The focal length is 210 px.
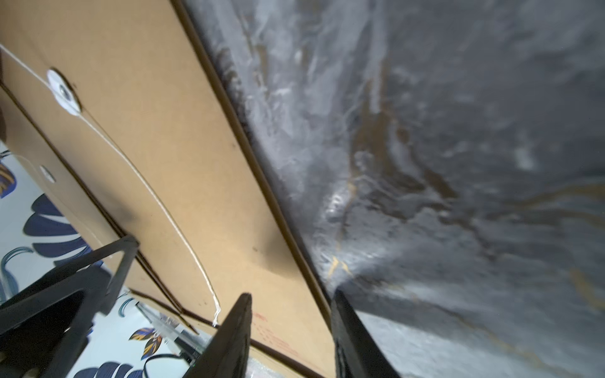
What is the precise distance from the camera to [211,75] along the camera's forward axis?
0.069 metres

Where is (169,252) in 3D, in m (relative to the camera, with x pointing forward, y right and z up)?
(0.187, -0.109, -0.056)

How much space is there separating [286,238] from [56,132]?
0.774 feet

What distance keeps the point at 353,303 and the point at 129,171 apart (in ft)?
0.509

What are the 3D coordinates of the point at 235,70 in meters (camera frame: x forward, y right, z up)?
(0.063, -0.017, 0.032)

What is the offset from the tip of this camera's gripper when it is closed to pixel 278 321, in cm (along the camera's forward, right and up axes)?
(3.9, -1.0, -3.0)

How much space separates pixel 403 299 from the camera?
0.074 meters

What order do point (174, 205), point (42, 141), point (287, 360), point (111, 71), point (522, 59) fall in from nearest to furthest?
1. point (522, 59)
2. point (111, 71)
3. point (174, 205)
4. point (287, 360)
5. point (42, 141)

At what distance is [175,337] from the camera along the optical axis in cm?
47.3

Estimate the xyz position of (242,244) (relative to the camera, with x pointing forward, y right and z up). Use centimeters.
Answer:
(11.0, -2.6, -2.9)

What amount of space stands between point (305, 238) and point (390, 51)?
63 mm

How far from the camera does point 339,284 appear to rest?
0.088m

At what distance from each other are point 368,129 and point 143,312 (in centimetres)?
74.0

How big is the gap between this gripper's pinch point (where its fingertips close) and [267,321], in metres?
0.063

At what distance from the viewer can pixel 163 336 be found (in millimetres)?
593

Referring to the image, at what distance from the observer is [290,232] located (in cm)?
8.7

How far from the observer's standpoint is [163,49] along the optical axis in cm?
7.2

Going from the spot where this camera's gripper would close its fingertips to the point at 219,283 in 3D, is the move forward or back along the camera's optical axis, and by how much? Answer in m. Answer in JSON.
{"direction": "forward", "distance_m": 0.063}

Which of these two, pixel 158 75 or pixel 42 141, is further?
pixel 42 141

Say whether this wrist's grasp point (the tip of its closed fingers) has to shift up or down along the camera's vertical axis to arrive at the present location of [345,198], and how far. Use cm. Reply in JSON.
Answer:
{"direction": "up", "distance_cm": 4.7}

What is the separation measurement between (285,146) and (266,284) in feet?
0.270

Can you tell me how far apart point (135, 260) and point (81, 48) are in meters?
0.237

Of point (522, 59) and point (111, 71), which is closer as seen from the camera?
point (522, 59)

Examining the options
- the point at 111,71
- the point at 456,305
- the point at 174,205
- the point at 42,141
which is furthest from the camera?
the point at 42,141

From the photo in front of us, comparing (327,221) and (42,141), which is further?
(42,141)

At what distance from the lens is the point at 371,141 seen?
0.054m

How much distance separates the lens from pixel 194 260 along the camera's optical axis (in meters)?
0.162
